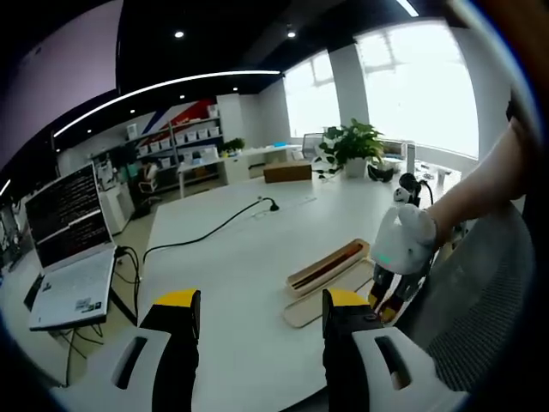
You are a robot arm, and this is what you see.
the point at (169, 246) compared to the point at (358, 256), nearer - The point at (358, 256)
the point at (256, 172) depth value - 4.68 m
the point at (231, 187) depth estimate - 1.20 m
d(the point at (317, 91), the point at (358, 256)) - 4.15 m
the point at (231, 187) → the point at (169, 246) length - 0.69 m
deeper of the point at (280, 81) and the point at (325, 88) - The point at (280, 81)
depth of the point at (317, 91) - 3.38 m
